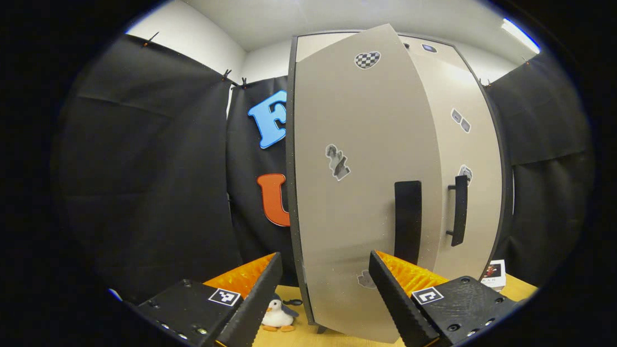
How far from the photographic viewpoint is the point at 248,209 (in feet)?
2.947

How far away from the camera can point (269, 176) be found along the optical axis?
92.0 centimetres

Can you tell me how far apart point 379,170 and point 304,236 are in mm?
189

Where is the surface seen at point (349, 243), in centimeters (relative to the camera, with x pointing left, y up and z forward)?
(-6.2, -12.6, 25.4)

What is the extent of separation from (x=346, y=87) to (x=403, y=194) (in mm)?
213

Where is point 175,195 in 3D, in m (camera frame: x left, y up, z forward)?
(0.550, -0.098, 0.577)

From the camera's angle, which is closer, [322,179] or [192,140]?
[322,179]

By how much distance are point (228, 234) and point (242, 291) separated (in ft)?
2.845

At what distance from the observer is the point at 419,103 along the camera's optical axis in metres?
0.189

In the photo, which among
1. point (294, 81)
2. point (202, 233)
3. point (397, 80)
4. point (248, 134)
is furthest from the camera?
point (248, 134)

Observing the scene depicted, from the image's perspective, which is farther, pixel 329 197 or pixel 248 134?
pixel 248 134

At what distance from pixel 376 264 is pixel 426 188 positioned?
133mm

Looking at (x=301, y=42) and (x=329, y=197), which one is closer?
(x=329, y=197)

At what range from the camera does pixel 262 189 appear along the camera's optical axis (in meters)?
0.915

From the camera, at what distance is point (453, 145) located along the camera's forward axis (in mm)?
189

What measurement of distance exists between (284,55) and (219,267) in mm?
1982

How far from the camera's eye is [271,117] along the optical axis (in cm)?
93.3

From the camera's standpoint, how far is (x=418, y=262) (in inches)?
7.04

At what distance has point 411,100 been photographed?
0.195 metres

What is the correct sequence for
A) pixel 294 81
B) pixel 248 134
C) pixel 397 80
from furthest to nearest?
pixel 248 134
pixel 294 81
pixel 397 80

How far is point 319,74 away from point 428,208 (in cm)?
32.5

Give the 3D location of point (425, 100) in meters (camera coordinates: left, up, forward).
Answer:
(-0.154, 0.113, 0.183)

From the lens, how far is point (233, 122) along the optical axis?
3.081ft
